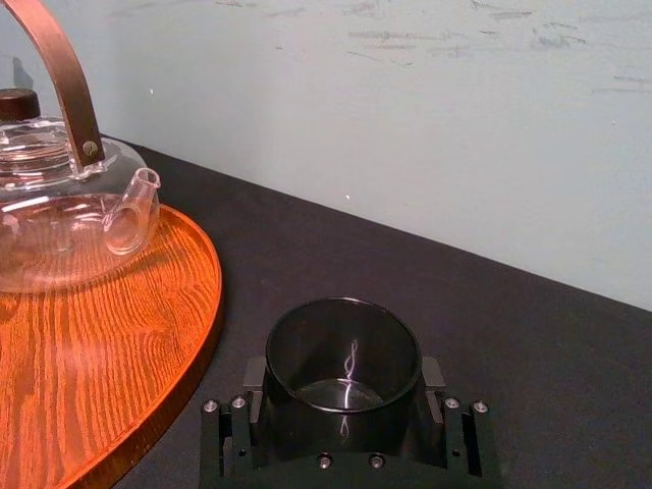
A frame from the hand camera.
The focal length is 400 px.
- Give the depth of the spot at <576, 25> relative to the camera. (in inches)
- Roughly 10.1 inches.
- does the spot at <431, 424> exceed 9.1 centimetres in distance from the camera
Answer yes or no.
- Yes.
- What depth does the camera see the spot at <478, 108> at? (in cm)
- Roughly 30.9 centimetres.
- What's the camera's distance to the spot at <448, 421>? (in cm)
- Roughly 14.8 centimetres.
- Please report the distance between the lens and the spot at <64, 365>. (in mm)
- Roughly 226 millimetres.
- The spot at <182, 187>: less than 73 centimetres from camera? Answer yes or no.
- Yes.
